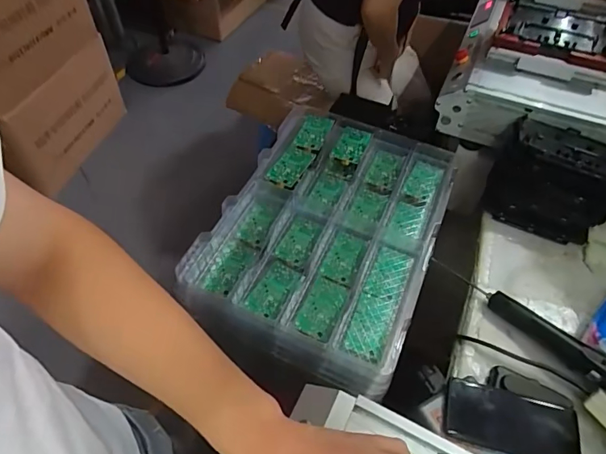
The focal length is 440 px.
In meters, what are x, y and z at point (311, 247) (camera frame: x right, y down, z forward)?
(0.014, 0.035, 0.772)

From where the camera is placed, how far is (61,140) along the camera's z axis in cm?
179.2

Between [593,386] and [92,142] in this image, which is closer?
[593,386]

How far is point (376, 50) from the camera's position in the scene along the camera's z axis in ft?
3.610

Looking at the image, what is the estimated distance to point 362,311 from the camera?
70.9 centimetres

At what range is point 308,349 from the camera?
659 mm

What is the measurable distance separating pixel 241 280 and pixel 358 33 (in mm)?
696

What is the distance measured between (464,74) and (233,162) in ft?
6.277

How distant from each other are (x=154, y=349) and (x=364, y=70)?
1.013m

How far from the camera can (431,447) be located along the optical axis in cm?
45.8

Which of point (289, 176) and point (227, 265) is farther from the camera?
point (289, 176)

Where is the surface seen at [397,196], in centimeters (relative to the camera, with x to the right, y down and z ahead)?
(17.8, -5.7, 82.9)

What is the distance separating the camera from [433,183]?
2.832ft

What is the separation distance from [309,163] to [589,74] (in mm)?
527

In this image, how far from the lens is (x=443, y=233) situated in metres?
1.062

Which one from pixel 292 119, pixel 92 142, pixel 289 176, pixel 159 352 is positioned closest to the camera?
pixel 159 352

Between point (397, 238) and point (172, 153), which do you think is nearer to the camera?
point (397, 238)

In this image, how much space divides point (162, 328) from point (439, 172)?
0.680 meters

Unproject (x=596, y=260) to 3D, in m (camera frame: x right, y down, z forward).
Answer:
(0.500, 0.056, 0.760)

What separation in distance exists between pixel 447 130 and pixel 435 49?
2.141ft

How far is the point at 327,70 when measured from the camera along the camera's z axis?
3.980 feet

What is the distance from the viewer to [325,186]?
85.1 centimetres

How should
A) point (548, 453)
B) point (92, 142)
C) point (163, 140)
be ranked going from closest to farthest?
point (548, 453)
point (92, 142)
point (163, 140)
